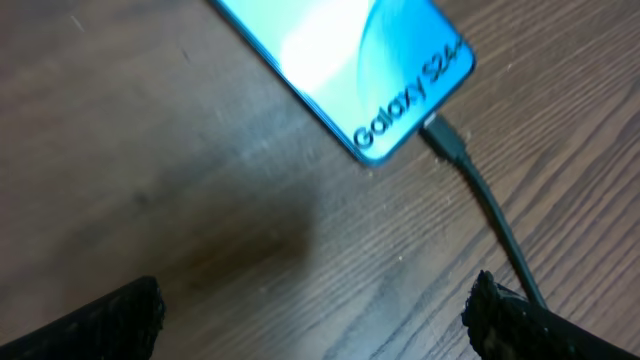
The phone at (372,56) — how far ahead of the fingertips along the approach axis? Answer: The phone at (372,56): 0.079 m.
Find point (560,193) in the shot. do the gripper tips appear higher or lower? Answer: In the shot, the gripper tips appear lower than point (560,193).
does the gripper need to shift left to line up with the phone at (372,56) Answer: No
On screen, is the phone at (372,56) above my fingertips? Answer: Yes.
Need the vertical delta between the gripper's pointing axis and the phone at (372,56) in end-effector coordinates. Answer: It's 0.059 m up.
